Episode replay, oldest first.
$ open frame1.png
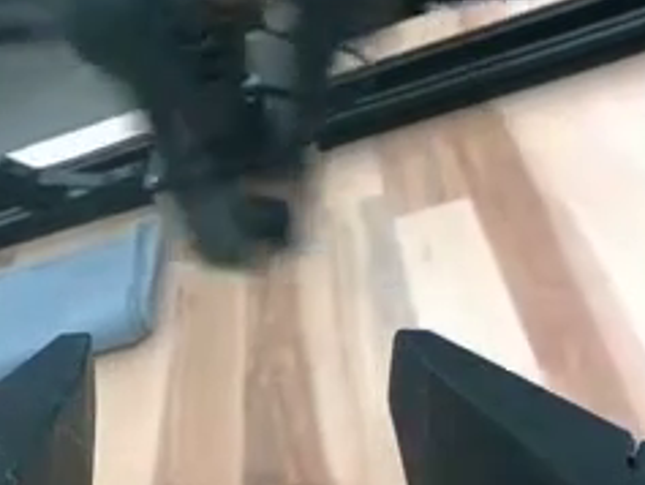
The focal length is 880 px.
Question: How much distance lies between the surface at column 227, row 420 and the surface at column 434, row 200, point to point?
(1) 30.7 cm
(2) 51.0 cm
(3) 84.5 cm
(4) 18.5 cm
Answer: 4

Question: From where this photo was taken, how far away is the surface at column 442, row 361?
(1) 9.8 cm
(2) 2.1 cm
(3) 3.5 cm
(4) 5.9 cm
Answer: 1

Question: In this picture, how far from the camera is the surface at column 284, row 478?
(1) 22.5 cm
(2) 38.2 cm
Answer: 2

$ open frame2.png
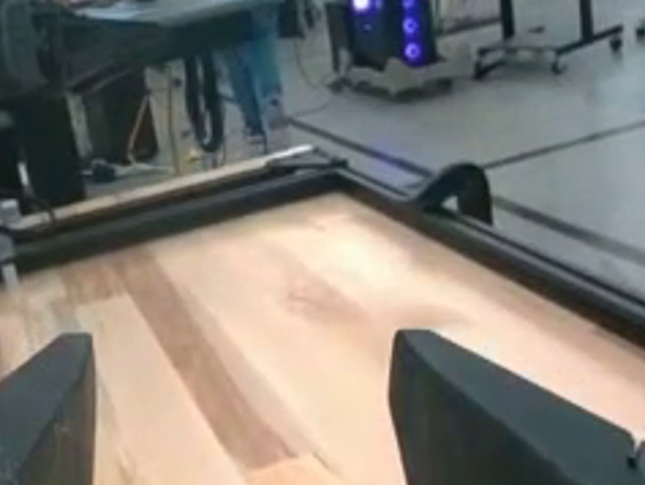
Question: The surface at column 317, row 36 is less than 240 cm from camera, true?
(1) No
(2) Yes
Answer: 1

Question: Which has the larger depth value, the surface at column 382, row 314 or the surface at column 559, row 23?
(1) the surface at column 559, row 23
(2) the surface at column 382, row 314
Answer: 1

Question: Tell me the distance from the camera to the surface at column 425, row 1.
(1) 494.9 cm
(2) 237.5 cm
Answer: 1

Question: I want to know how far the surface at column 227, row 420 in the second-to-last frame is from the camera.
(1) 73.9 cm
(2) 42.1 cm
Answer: 2

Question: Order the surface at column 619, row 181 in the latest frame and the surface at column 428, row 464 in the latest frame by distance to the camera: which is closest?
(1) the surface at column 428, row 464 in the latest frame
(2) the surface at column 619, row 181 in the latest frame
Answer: 1

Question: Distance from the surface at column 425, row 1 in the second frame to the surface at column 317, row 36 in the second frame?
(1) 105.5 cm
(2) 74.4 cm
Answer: 2

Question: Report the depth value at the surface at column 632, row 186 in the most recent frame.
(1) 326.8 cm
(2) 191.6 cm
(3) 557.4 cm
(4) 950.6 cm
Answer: 1

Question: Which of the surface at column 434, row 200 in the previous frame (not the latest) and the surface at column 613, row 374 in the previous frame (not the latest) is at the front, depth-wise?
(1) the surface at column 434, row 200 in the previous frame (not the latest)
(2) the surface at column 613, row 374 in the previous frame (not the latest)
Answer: 2

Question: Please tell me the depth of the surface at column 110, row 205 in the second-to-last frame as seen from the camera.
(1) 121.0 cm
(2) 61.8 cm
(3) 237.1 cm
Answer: 2

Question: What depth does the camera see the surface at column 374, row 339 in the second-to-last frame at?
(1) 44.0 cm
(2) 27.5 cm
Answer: 1

